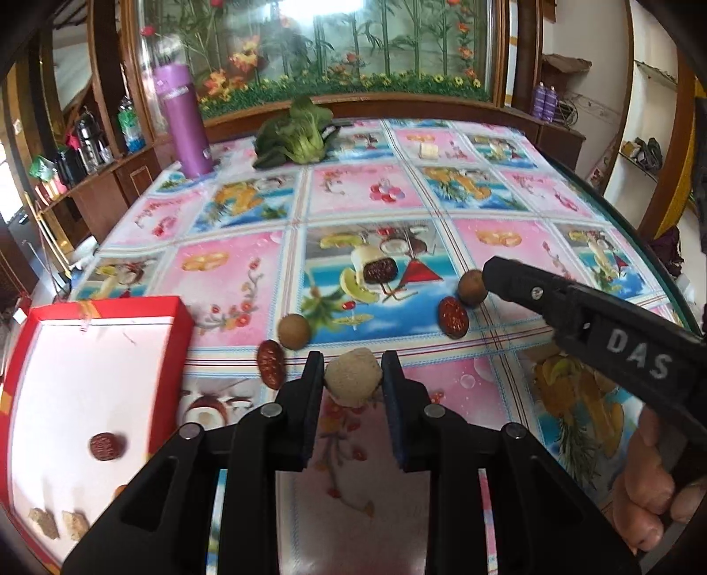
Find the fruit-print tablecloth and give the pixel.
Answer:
(376, 189)

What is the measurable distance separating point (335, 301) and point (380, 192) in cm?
16.8

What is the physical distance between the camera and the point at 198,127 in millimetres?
350

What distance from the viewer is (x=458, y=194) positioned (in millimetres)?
297

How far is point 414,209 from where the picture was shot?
0.894 ft

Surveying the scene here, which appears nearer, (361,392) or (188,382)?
(361,392)

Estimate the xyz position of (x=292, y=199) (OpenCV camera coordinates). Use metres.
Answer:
(-0.068, -0.108, 0.302)

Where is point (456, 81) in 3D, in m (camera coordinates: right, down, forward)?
(0.533, -1.058, 0.990)

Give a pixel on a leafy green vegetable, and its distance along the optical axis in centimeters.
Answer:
[293,137], 33.4 centimeters

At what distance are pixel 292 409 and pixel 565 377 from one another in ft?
0.59

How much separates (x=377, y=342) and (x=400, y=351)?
0.02m

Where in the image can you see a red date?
(105, 446)

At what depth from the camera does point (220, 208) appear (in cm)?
30.4

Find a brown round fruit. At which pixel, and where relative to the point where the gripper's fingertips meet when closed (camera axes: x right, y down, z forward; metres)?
[293,332], offset (-0.034, -0.010, 0.030)

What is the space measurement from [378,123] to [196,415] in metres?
0.56

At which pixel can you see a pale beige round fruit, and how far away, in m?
(353, 381), 0.107 m

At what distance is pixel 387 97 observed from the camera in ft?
3.23

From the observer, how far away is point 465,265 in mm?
215

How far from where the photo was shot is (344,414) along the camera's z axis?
0.462ft

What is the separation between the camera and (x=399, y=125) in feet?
1.53

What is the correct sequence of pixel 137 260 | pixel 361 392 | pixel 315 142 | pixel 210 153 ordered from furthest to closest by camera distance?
pixel 210 153, pixel 315 142, pixel 137 260, pixel 361 392

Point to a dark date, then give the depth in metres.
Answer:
(379,270), 0.198 metres

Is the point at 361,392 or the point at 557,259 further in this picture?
the point at 557,259
